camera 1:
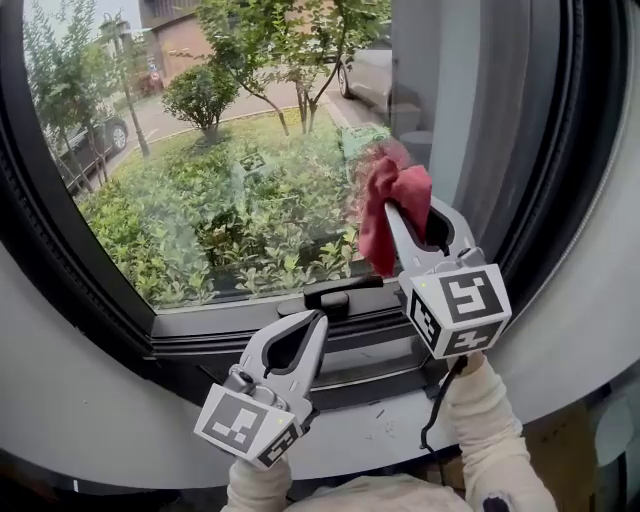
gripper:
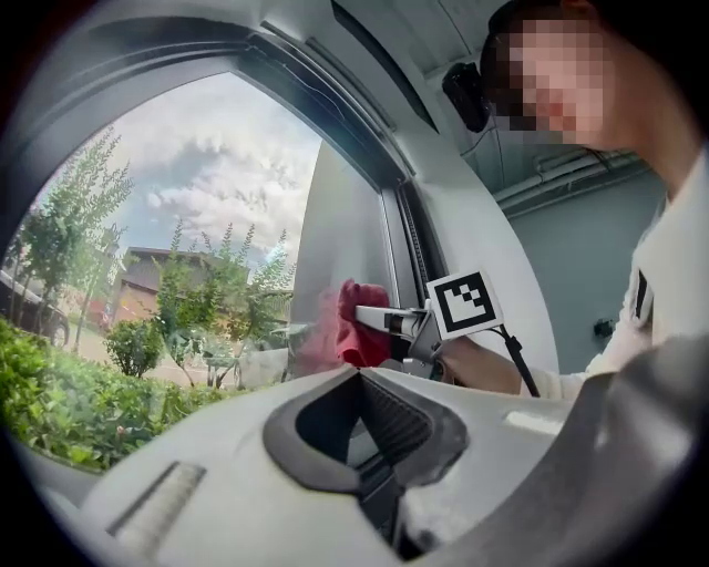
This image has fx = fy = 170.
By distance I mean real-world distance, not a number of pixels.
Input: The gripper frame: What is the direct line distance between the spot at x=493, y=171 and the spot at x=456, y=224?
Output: 193.9 cm
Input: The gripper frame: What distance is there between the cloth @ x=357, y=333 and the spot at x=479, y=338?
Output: 33.7 cm
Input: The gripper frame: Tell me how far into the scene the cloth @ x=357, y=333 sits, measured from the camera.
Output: 24.0 cm
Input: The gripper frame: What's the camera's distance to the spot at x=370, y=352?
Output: 24.4 cm
